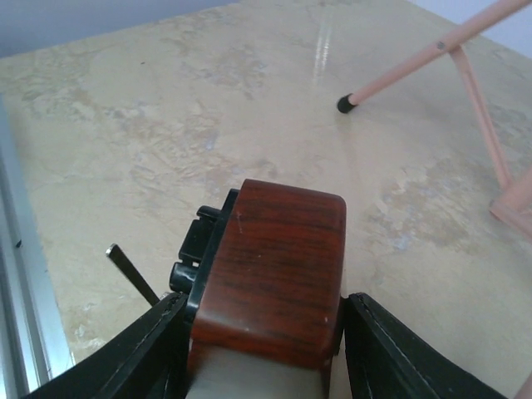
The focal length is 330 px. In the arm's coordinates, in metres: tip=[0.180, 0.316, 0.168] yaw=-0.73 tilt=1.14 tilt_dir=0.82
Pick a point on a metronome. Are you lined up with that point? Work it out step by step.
Metronome: at (270, 266)
Where the gripper would land, going straight down: (268, 310)
Gap right in the picture: about -0.001 m
Gap up in the picture: about -0.003 m
Picture right, in the arm's axes = (cos(yaw), sin(yaw)) = (cos(-0.73), sin(-0.73)) = (0.745, -0.667)
Picture up, in the arm's axes = (-sin(yaw), cos(yaw)) = (0.667, 0.745)
Move = gap right * picture right + gap up * picture up = -0.001 * (0.745, -0.667) + (-0.003) * (0.667, 0.745) = (-0.003, -0.002) m
Goal = tip + move = (0.180, 0.316) + (-0.003, -0.002) = (0.177, 0.314) m
Distance to move = sqrt((-0.003)^2 + (-0.002)^2) = 0.004 m
Lined up (within 0.02 m)? 0.004 < 0.02, so yes
